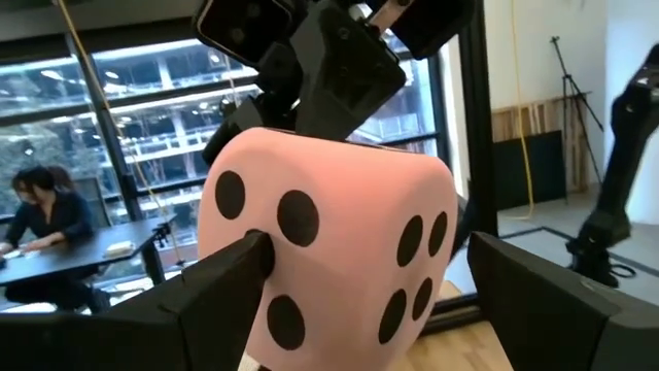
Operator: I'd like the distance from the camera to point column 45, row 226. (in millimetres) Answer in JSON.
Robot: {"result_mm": 2342}
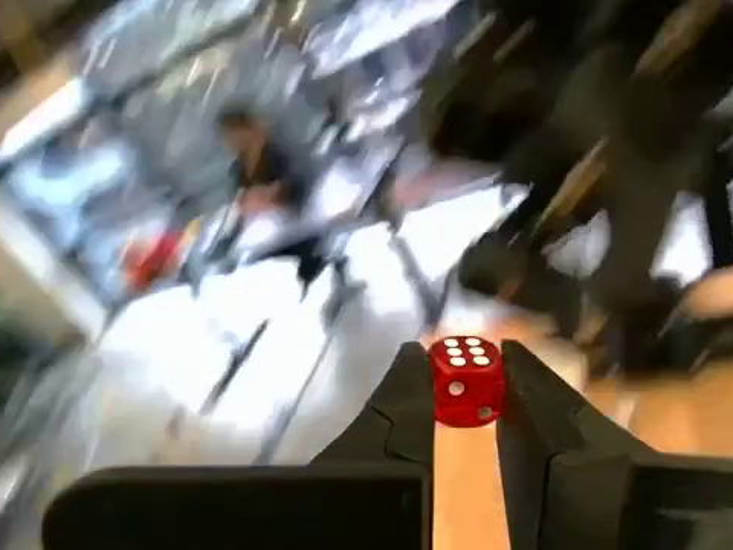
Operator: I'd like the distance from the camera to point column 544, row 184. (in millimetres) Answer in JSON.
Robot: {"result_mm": 234}
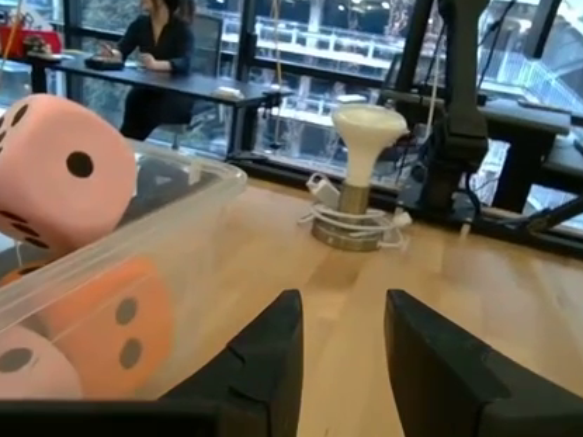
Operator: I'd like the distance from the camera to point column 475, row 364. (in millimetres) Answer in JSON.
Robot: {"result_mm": 68}
